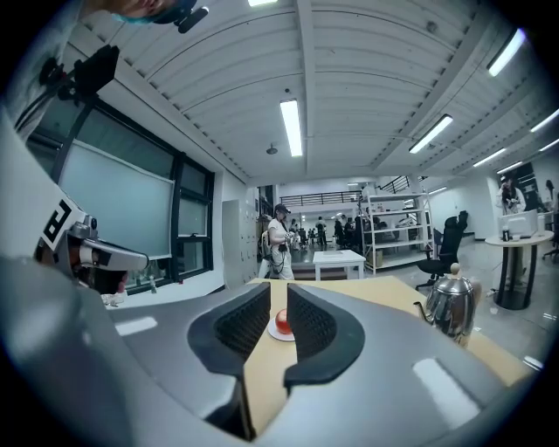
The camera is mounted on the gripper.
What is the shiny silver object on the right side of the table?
A metal kettle
Which is more close to camera, the apple located at column 282, row 321 or the point at column 208, row 113?
the apple located at column 282, row 321
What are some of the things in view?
Table, plate, kettle, shelves, office chair, people
Range to the point at column 298, row 140? A rough figure will do. Write numbers in words.
six feet
Say which is nearer to the lens: the point at column 287, row 190 or the point at column 217, row 119.
the point at column 217, row 119
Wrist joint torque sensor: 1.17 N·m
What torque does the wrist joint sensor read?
1.17 N·m
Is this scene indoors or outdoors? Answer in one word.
Indoors
